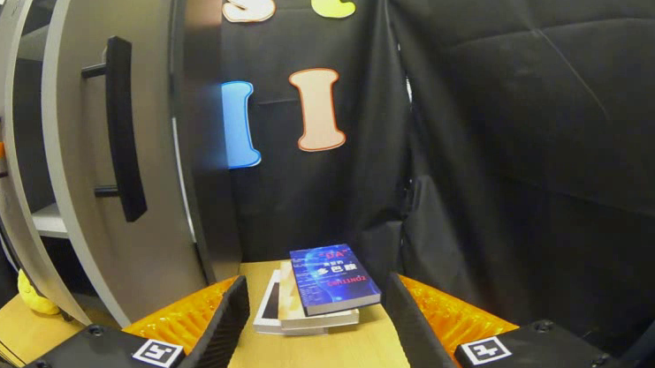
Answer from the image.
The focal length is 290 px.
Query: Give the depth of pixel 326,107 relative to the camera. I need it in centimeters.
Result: 99.3 cm
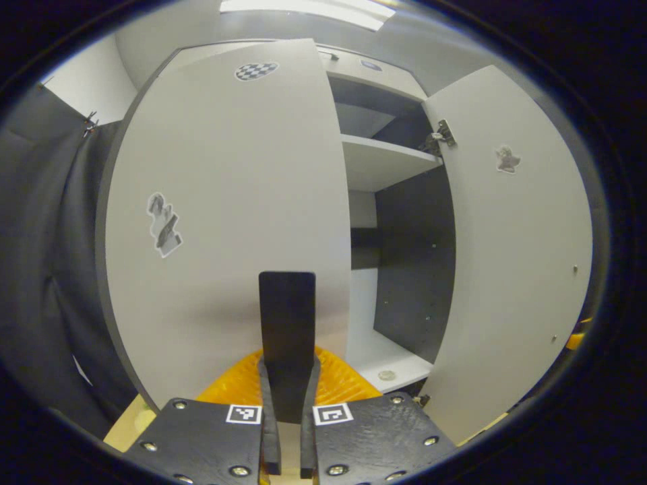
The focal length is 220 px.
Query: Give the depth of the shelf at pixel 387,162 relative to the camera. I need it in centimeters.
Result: 36.2 cm
